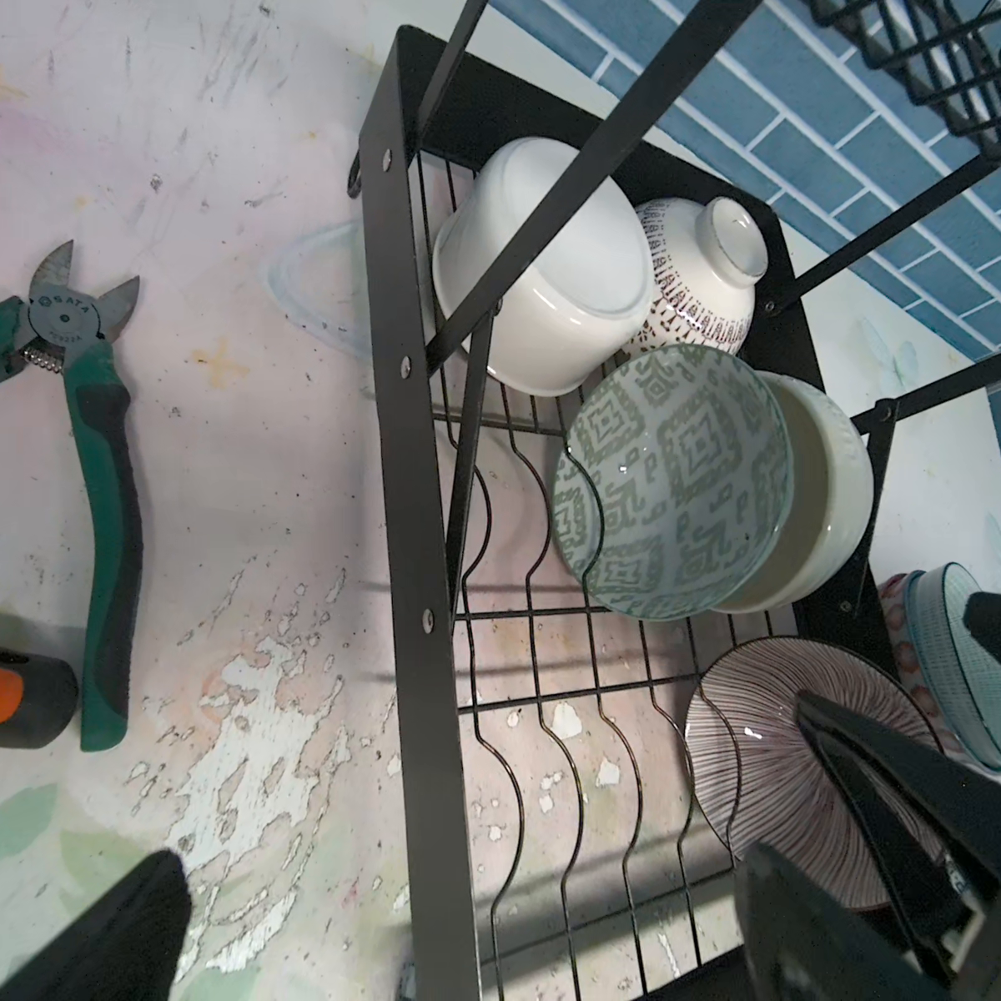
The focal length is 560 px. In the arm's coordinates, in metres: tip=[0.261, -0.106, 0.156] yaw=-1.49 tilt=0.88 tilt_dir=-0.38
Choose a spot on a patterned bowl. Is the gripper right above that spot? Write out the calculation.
Patterned bowl: at (674, 470)
Spot straight below the gripper: (267, 793)
Offset right in the image ≈ 0.188 m
Offset up in the image ≈ 0.143 m
Image right, in the arm's axes = (cos(yaw), sin(yaw)) = (cos(-1.49), sin(-1.49)) = (0.081, -0.997)
Image up, in the arm's axes = (-sin(yaw), cos(yaw)) = (0.997, 0.081)
Move = offset right × image right + offset up × image up = 0.188 × (0.081, -0.997) + 0.143 × (0.997, 0.081) = (0.158, -0.176) m
Goal = tip + move = (0.261, -0.106) + (0.158, -0.176) = (0.419, -0.282) m
Length of the move = √(0.158² + (-0.176)²) = 0.237 m
Lined up (within 0.02 m)? 0.237 ≥ 0.02, so no
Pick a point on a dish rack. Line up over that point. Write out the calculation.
Dish rack: at (574, 870)
Spot straight below the gripper: (267, 793)
Offset right in the image ≈ 0.146 m
Offset up in the image ≈ -0.040 m
Image right, in the arm's axes = (cos(yaw), sin(yaw)) = (cos(-1.49), sin(-1.49)) = (0.081, -0.997)
Image up, in the arm's axes = (-sin(yaw), cos(yaw)) = (0.997, 0.081)
Move = offset right × image right + offset up × image up = 0.146 × (0.081, -0.997) + (-0.040) × (0.997, 0.081) = (-0.028, -0.149) m
Goal = tip + move = (0.261, -0.106) + (-0.028, -0.149) = (0.233, -0.255) m
Length of the move = √((-0.028)² + (-0.149)²) = 0.152 m
Lined up already (within 0.02 m)? 0.152 ≥ 0.02, so no
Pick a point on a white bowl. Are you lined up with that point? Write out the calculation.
White bowl: at (830, 512)
Spot straight below the gripper: (267, 793)
Offset right in the image ≈ 0.200 m
Offset up in the image ≈ 0.102 m
Image right, in the arm's axes = (cos(yaw), sin(yaw)) = (cos(-1.49), sin(-1.49)) = (0.081, -0.997)
Image up, in the arm's axes = (-sin(yaw), cos(yaw)) = (0.997, 0.081)
Move = offset right × image right + offset up × image up = 0.200 × (0.081, -0.997) + 0.102 × (0.997, 0.081) = (0.118, -0.191) m
Goal = tip + move = (0.261, -0.106) + (0.118, -0.191) = (0.379, -0.297) m
Length of the move = √(0.118² + (-0.191)²) = 0.225 m
Lined up (within 0.02 m)? 0.225 ≥ 0.02, so no
